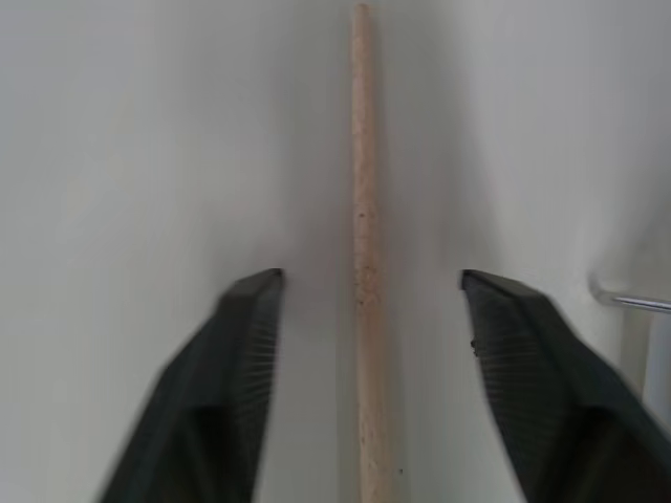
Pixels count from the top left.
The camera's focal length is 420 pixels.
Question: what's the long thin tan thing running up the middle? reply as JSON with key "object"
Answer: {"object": "thin stick, looks like a chopstick"}

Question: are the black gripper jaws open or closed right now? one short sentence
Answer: The gripper jaws are open.

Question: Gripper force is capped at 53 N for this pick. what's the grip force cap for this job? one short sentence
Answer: The grip force cap is 53 N.

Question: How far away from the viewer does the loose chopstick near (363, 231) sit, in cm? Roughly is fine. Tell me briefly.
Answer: Maybe 11 centimetres.

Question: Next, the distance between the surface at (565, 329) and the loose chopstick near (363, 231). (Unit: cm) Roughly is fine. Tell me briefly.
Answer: 5 centimetres or so.

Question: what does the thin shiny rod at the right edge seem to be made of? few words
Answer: Shiny metal

